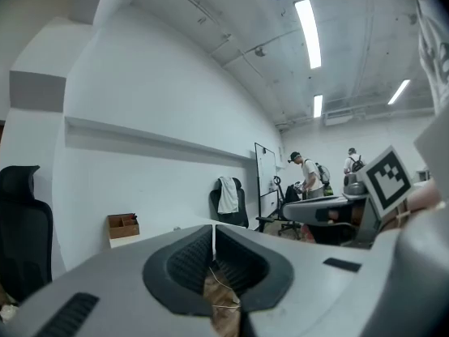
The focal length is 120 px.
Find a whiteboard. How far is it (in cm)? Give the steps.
Pixel: (267, 168)
Edges: (264, 147), (268, 193)
Size in the image = sqrt((268 - 264)^2 + (193 - 147)^2) = 46 px
Actual size ≈ 92.6 cm
Distance = focal length * actual size / size in the image = 120 * 92.6 / 46 = 241.6 cm
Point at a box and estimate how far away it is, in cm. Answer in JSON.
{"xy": [124, 225], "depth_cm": 65.8}
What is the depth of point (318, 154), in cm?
380.6
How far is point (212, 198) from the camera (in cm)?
147.1
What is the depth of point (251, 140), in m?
2.281
